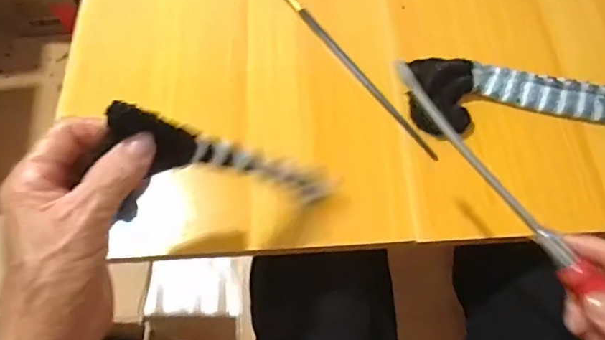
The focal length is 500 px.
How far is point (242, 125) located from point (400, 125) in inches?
5.37

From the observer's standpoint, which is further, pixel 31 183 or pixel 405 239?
pixel 405 239

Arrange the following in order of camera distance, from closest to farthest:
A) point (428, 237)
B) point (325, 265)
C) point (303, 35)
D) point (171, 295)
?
point (428, 237) → point (325, 265) → point (303, 35) → point (171, 295)

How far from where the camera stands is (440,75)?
0.43 meters

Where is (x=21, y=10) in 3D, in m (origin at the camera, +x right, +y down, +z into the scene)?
(-0.659, -0.376, 1.225)

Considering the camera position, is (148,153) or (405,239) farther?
(405,239)

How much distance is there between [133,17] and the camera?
49.7 centimetres

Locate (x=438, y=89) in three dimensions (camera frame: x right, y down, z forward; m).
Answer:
(0.120, -0.071, 0.433)

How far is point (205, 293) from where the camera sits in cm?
121.0

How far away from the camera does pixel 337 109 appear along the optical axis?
439 mm

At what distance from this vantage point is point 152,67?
46.3 centimetres

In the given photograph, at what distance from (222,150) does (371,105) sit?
163mm

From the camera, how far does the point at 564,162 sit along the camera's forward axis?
411 millimetres

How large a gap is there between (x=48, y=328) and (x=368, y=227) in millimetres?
228

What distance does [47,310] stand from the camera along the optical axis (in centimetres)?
24.5

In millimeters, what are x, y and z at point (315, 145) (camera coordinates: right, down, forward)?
(11, -21, 421)

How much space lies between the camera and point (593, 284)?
0.28m

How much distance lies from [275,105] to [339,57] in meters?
0.08

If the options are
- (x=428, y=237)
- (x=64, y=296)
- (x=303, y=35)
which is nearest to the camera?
(x=64, y=296)

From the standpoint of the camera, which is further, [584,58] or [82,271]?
[584,58]

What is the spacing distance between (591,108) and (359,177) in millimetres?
213

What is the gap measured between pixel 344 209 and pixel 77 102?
241 millimetres

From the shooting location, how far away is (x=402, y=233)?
0.39 meters
